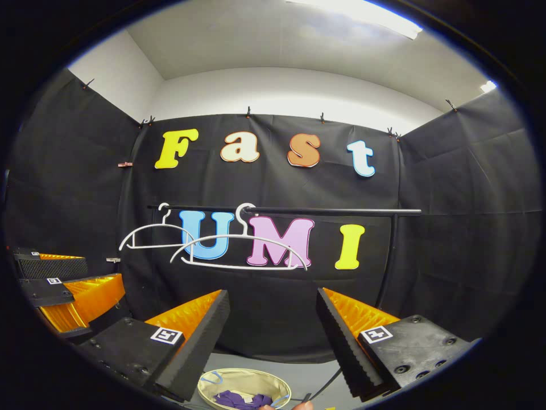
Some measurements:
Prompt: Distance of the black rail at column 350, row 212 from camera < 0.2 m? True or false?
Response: false

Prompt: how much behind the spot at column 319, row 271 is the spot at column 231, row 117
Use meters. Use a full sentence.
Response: Compared with the spot at column 319, row 271, the spot at column 231, row 117 is farther from the lens by 0.166 m.

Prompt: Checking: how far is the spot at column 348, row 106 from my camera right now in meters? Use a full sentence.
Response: Along the camera's viewing axis, the spot at column 348, row 106 is 1.236 m out.

